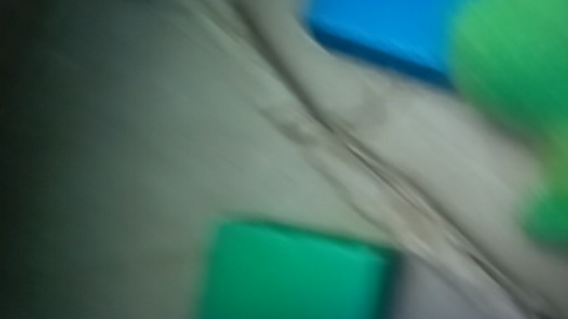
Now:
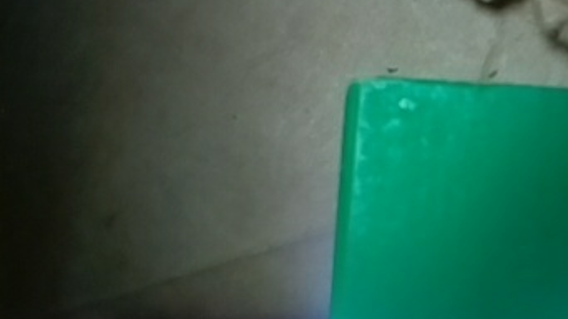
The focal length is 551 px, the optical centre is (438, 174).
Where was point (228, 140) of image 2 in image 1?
[125, 177]
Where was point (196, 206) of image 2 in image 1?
[98, 214]
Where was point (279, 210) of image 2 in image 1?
[147, 225]
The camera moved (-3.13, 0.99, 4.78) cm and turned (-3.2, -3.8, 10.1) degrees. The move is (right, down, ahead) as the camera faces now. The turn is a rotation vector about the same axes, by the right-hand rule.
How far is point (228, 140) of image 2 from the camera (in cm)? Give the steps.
Match in image 1: (125, 177)
Lens distortion: too large to triangulate
Depth by eye ≈ 7.2 cm
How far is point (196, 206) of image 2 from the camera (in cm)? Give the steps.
Match in image 1: (98, 214)
Lens distortion: too large to triangulate
Depth by eye ≈ 7.2 cm
